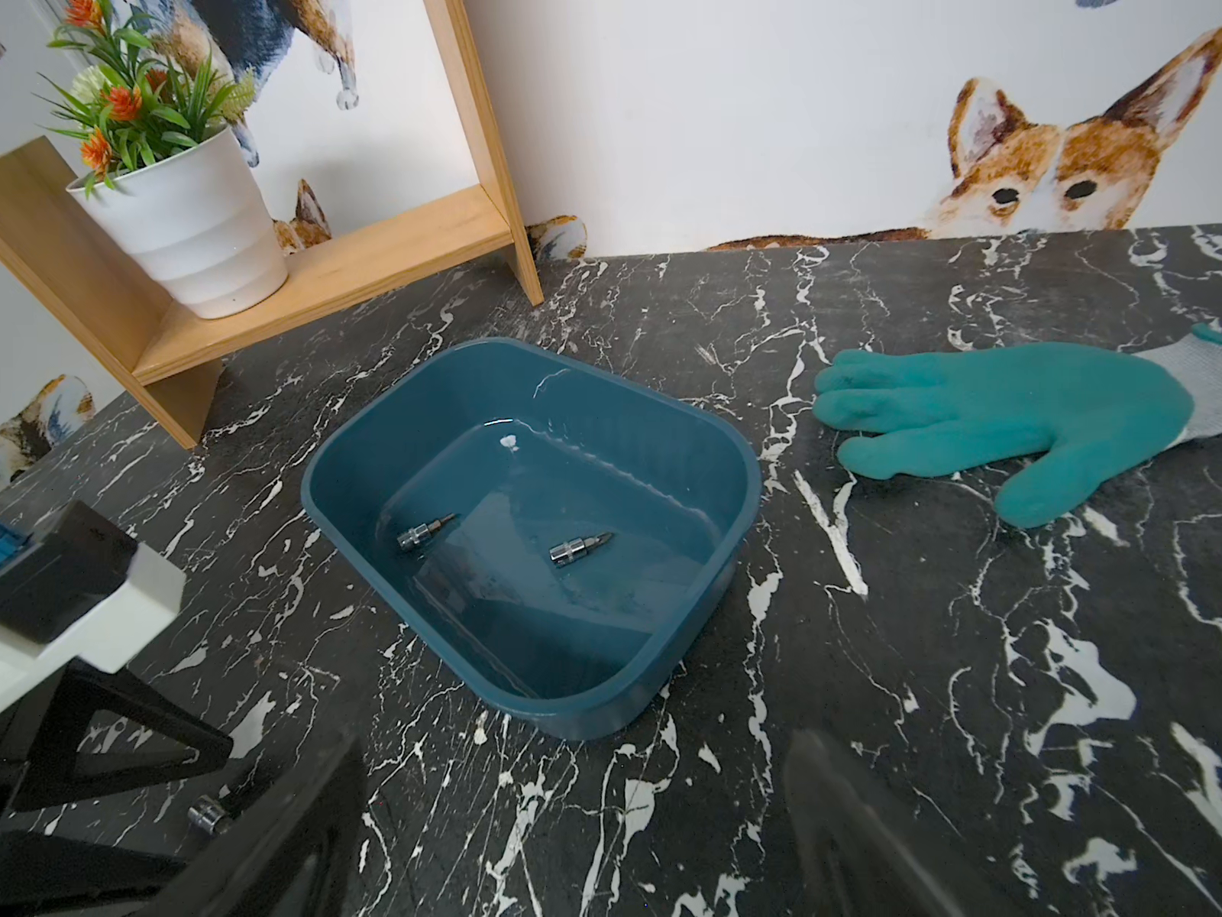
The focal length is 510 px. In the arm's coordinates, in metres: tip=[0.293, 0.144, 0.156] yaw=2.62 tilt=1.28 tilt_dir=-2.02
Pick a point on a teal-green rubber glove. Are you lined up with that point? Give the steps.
Teal-green rubber glove: at (1090, 406)
Spot straight below the gripper: (664, 899)
Error right in the image ~ 0.249 m
Error up in the image ~ 0.183 m
Image right, in the arm's axes = (cos(yaw), sin(yaw)) = (cos(2.62), sin(2.62)) = (-0.867, 0.498)
Image up, in the arm's axes = (-sin(yaw), cos(yaw)) = (-0.498, -0.867)
Move = error right * image right + error up * image up = 0.249 * (-0.867, 0.498) + 0.183 * (-0.498, -0.867) = (-0.307, -0.035) m
Target = tip + move = (0.293, 0.144) + (-0.307, -0.035) = (-0.014, 0.109) m
Length of the move = sqrt((-0.307)**2 + (-0.035)**2) = 0.309 m
Lined up (within 0.02 m)? 0.309 >= 0.02, so no
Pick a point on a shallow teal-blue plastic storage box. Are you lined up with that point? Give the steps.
Shallow teal-blue plastic storage box: at (509, 437)
Spot straight below the gripper: (664, 899)
Error right in the image ~ -0.085 m
Error up in the image ~ 0.254 m
Image right, in the arm's axes = (cos(yaw), sin(yaw)) = (cos(2.62), sin(2.62)) = (-0.867, 0.498)
Image up, in the arm's axes = (-sin(yaw), cos(yaw)) = (-0.498, -0.867)
Move = error right * image right + error up * image up = -0.085 * (-0.867, 0.498) + 0.254 * (-0.498, -0.867) = (-0.053, -0.263) m
Target = tip + move = (0.293, 0.144) + (-0.053, -0.263) = (0.240, -0.119) m
Length of the move = sqrt((-0.053)**2 + (-0.263)**2) = 0.268 m
Lined up (within 0.02 m)? 0.268 >= 0.02, so no
